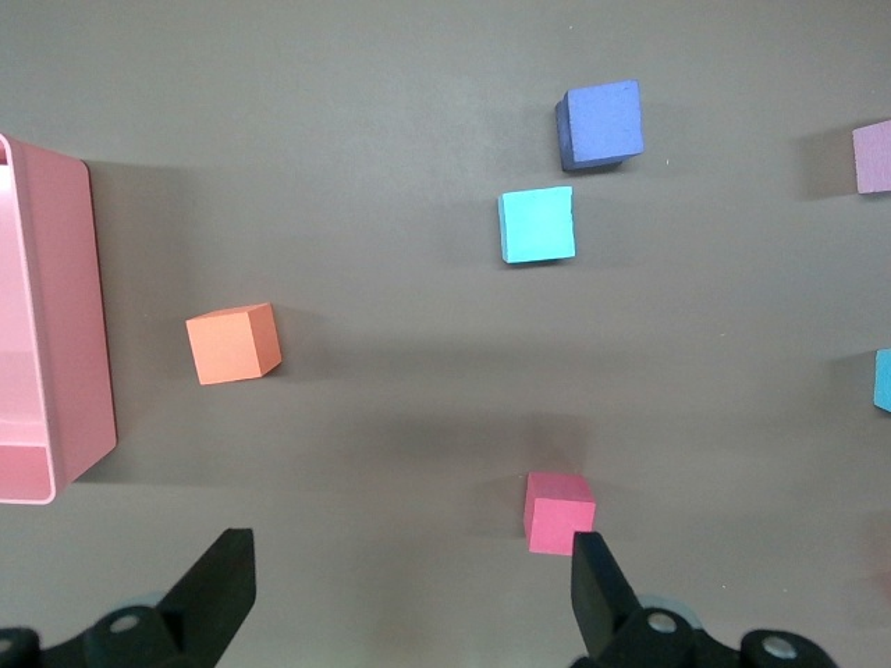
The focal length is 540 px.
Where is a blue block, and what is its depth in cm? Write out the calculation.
Position in the image: (536, 216)
Endpoints: (500, 228), (572, 222)
Span in the image = √((572 - 500)² + (228 - 222)²) = 72 px
Physical span ≈ 6.2 cm
Distance = focal length × physical span / span in the image = 540 × 6.2 / 72 = 46.5 cm
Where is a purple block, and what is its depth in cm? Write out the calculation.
Position in the image: (865, 146)
Endpoints: (872, 125), (872, 192)
Span in the image = 192 - 125 = 67 px
Physical span ≈ 5.8 cm
Distance = focal length × physical span / span in the image = 540 × 5.8 / 67 = 46.7 cm
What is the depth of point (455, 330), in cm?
54.2
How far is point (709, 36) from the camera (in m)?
0.484
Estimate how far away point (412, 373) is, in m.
0.552
